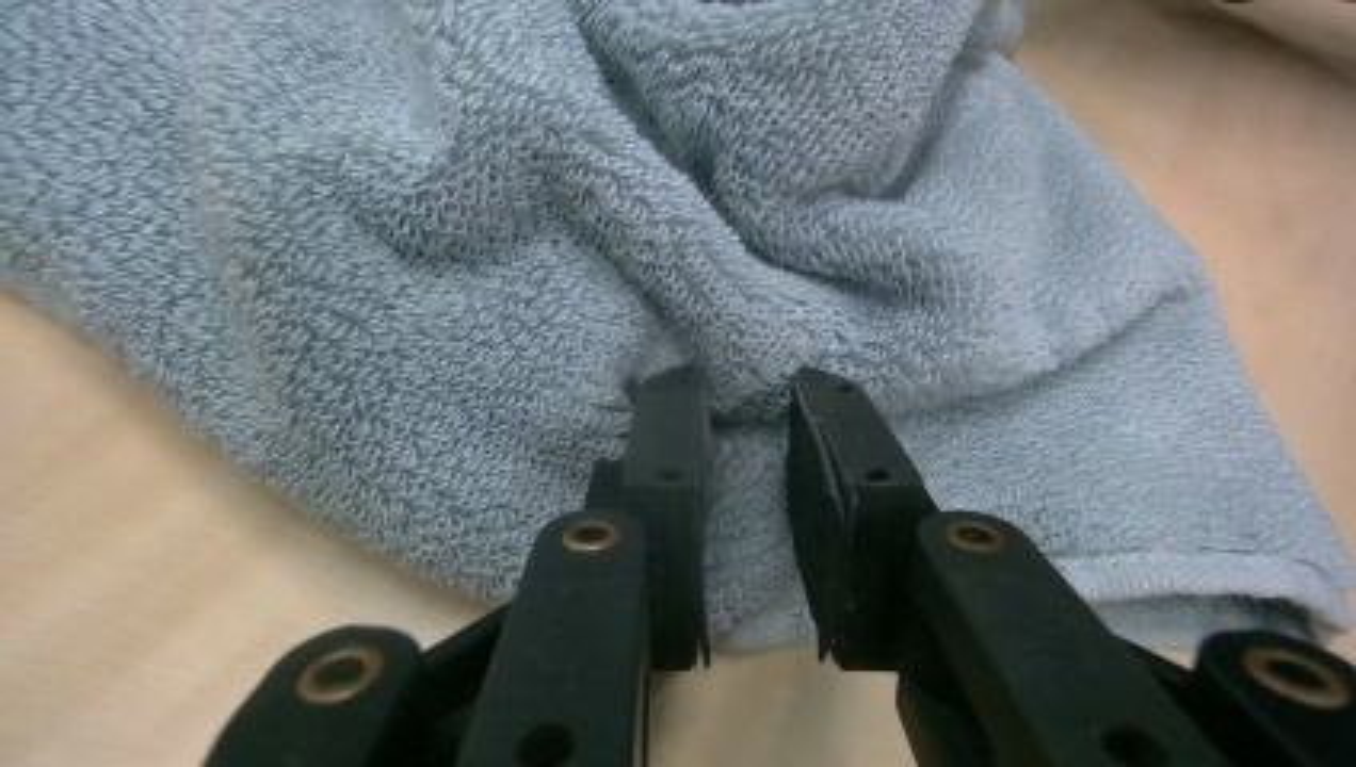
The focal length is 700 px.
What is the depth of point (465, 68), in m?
0.10
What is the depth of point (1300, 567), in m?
0.11
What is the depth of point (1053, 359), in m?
0.12
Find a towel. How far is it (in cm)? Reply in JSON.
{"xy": [481, 241], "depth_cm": 9.9}
